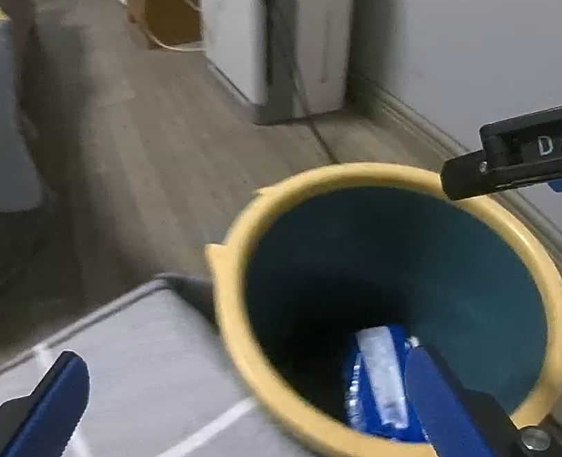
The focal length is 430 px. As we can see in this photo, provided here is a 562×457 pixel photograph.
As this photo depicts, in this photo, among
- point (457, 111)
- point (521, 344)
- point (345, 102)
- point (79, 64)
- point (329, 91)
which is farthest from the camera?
point (79, 64)

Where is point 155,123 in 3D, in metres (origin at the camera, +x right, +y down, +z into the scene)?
(-0.288, -0.246, 0.943)

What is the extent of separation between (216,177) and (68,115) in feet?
1.663

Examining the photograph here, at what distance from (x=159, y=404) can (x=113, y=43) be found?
151.0 cm

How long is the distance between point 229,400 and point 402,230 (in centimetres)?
23.5

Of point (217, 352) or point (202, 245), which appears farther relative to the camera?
point (202, 245)

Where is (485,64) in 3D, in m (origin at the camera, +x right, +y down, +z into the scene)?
(0.363, -0.286, 0.649)

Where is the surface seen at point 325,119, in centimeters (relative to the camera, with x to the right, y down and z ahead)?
(10.7, -25.4, 97.4)

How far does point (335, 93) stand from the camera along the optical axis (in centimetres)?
96.9

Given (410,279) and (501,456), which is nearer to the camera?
(501,456)

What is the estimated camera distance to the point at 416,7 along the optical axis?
0.741 metres

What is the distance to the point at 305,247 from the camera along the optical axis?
37.4 centimetres

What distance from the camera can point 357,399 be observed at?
394mm

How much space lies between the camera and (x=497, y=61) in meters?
0.622

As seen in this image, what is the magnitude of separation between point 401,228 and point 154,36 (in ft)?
4.072

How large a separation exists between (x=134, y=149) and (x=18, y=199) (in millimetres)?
406

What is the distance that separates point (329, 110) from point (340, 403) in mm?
743

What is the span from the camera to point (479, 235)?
13.82 inches

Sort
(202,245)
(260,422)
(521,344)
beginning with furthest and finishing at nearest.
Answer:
(202,245)
(521,344)
(260,422)

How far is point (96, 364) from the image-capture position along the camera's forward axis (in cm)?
25.4

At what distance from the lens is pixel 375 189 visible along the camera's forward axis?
371 millimetres

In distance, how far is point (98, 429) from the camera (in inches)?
8.77

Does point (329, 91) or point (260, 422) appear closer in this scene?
point (260, 422)
